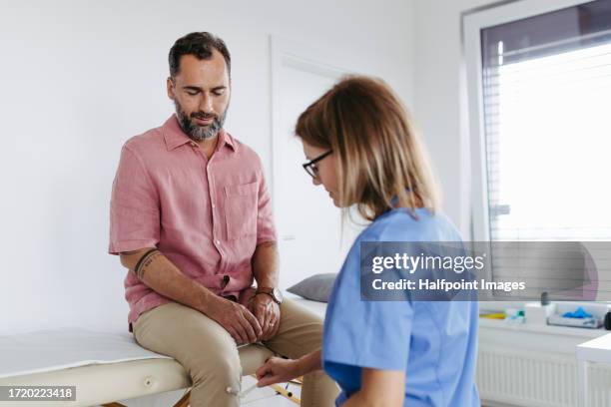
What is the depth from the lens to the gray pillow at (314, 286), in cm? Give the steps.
Opposite edges: (287, 288), (330, 295)
Physical size across the line of sight: about 19.5 cm
Size in pixels = sqrt((330 - 287)^2 + (295 - 288)^2) = 44 px
Focal length: about 620 px
Distance = focal length * physical size / size in pixels = 620 * 19.5 / 44 = 274.8 cm
